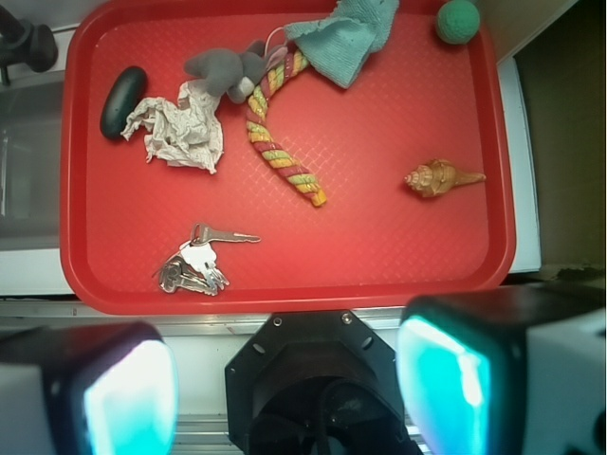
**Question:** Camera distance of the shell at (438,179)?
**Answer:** Around 10.7 in.

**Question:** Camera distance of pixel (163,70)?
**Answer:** Roughly 12.1 in.

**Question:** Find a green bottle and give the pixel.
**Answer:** I can't see the green bottle here.

